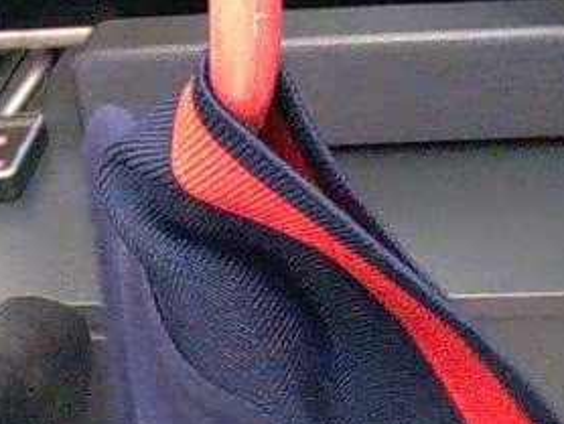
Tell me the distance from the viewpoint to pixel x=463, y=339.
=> 106 mm
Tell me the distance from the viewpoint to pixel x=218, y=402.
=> 104 mm
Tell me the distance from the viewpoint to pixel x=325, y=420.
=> 109 mm
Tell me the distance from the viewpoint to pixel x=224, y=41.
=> 97 mm
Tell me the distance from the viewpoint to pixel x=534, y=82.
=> 501 mm
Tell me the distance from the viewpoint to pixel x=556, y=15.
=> 508 mm
